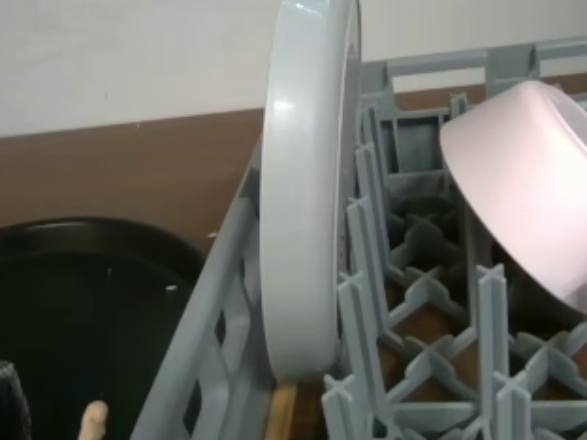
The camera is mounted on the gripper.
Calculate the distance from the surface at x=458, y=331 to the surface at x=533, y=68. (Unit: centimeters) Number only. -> 19
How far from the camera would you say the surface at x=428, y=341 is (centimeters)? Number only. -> 32
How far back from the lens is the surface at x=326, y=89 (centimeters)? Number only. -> 20
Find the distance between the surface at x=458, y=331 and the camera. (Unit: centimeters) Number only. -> 32
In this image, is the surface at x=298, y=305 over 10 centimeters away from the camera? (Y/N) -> Y
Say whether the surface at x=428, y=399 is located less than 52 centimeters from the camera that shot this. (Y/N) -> Y
